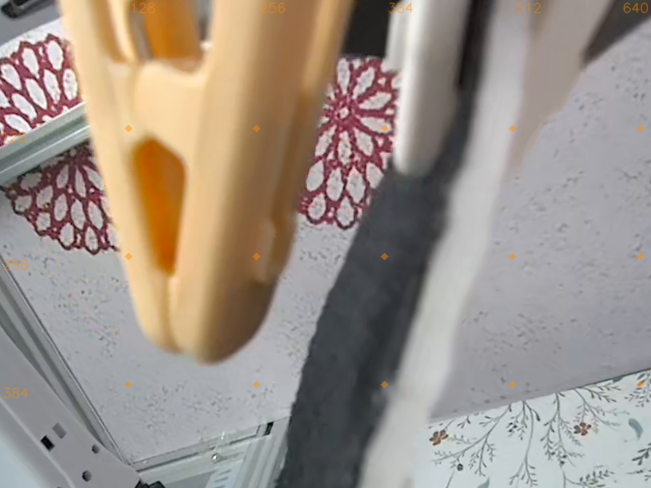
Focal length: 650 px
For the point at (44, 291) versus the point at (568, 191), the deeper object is the point at (44, 291).
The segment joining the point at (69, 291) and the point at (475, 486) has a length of 477 millimetres.
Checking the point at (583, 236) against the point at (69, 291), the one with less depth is the point at (583, 236).
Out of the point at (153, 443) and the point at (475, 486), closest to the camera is the point at (475, 486).
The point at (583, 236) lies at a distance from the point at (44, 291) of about 572 millimetres.
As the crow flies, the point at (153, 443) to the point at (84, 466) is 429 millimetres.
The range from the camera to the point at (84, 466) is 365 millimetres.
